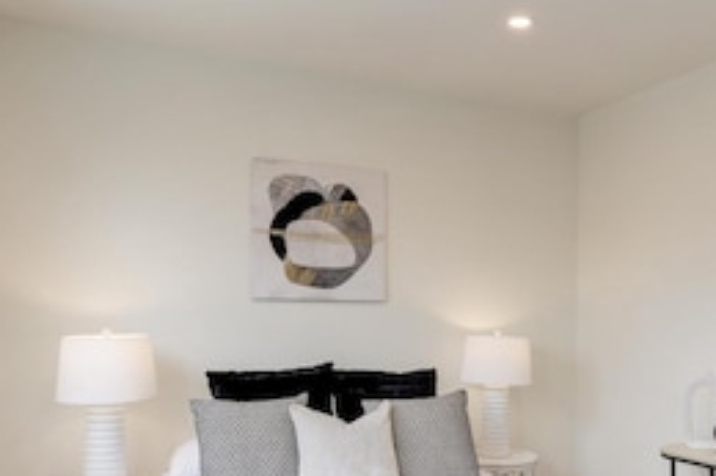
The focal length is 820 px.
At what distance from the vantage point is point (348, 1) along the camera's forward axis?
3360 millimetres

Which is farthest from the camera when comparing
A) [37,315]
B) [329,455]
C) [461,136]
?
[461,136]

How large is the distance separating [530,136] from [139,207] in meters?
2.12

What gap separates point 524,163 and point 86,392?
2587mm

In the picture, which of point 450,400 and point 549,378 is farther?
point 549,378

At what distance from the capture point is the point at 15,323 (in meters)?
3.82

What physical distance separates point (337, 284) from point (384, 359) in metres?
0.45

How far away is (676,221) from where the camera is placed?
3904 mm

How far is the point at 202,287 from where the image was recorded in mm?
4051

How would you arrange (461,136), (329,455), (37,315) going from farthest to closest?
(461,136)
(37,315)
(329,455)

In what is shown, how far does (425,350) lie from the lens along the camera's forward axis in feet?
14.2

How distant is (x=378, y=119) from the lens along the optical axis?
4405 millimetres

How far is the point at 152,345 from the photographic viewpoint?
3914 millimetres

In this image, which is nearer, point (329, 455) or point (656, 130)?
point (329, 455)

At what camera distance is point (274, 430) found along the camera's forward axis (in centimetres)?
332

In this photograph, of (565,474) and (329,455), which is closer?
(329,455)

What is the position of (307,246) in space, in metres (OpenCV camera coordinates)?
(-0.22, 0.06, 4.22)

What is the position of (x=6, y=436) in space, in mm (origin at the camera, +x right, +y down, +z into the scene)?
(-1465, 872, 3762)

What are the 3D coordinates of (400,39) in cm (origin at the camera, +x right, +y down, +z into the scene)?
(22, -85, 373)

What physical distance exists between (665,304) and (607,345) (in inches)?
21.0

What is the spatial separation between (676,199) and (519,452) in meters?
1.55

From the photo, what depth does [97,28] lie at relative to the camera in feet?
13.0

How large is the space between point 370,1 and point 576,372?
2.43 metres
